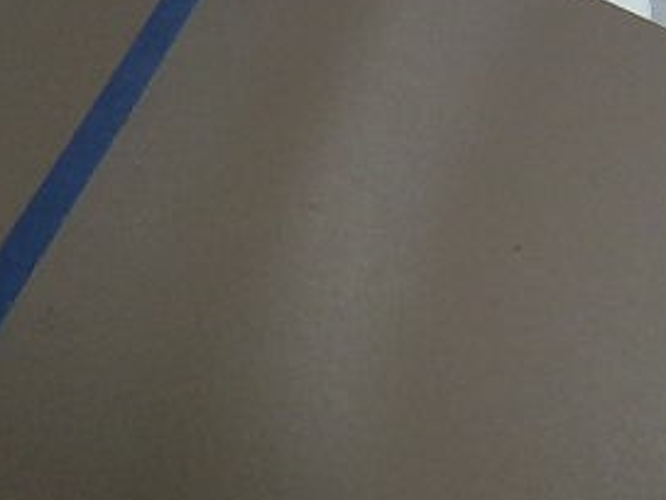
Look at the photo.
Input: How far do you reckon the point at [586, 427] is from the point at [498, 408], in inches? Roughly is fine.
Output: 1
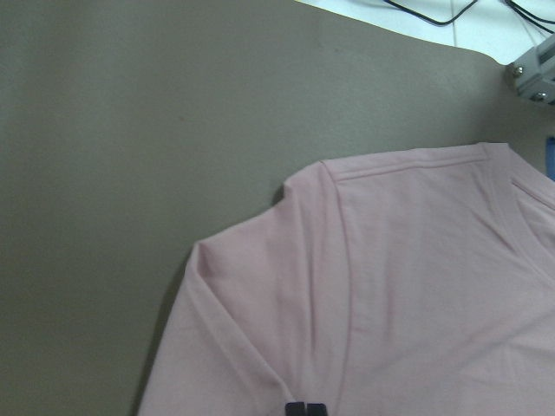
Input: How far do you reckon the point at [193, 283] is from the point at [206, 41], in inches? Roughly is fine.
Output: 6
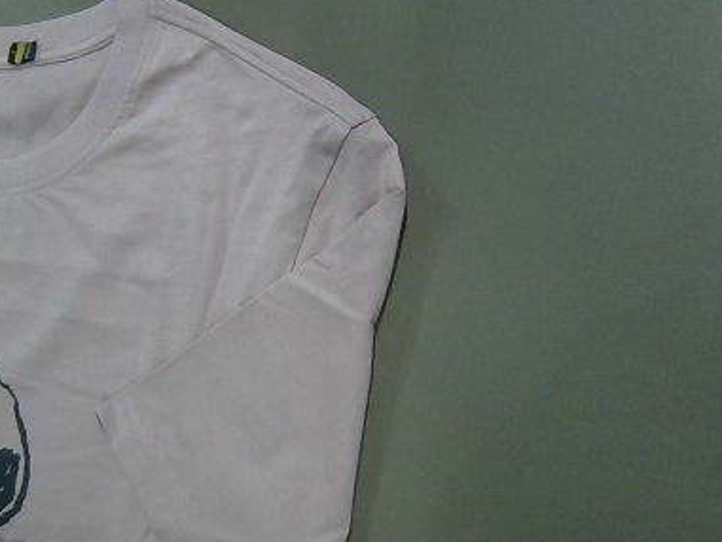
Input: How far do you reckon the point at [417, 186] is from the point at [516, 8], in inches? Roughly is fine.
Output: 3
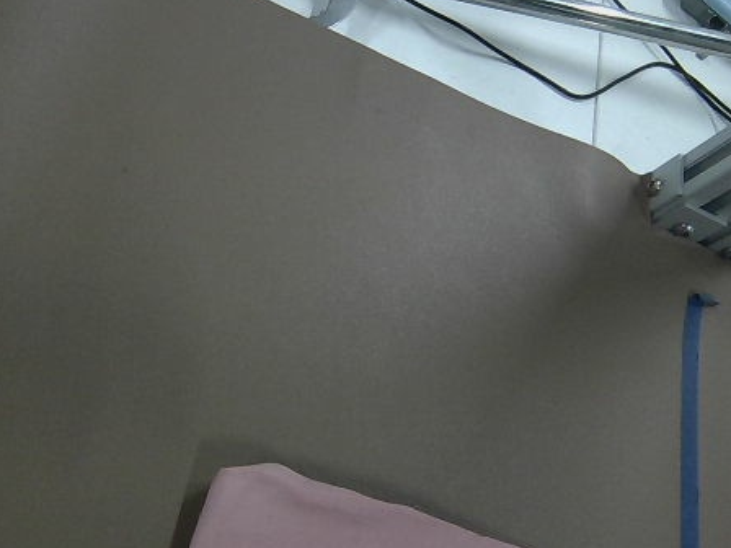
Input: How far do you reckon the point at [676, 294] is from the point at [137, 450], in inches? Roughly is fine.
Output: 11
